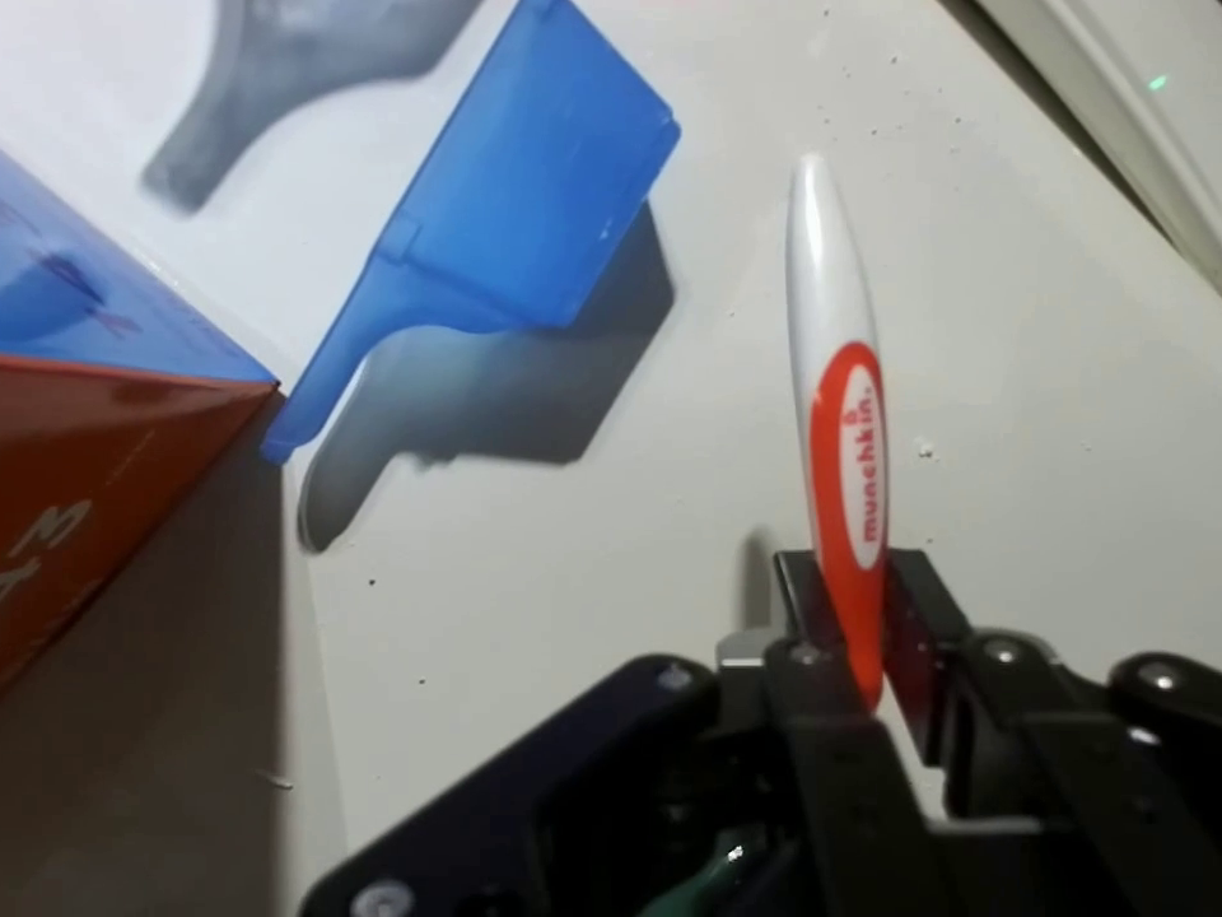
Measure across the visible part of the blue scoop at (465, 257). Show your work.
Real span ≈ 4.6 cm
Endpoints: (392, 214), (570, 320)
Span in pixels = √((570 − 392)² + (320 − 214)²) = 207 px
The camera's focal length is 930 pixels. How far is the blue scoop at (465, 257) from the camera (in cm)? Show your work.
Distance from the camera = focal length × real span / span in pixels = 930 × 4.6 / 207 = 20.7 cm
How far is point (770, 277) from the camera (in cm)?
26.8
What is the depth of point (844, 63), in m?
0.268
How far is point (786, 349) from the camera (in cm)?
27.0
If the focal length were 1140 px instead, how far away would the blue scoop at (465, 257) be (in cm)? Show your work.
Distance from the camera = focal length × real span / span in pixels = 1140 × 4.6 / 207 = 25.3 cm
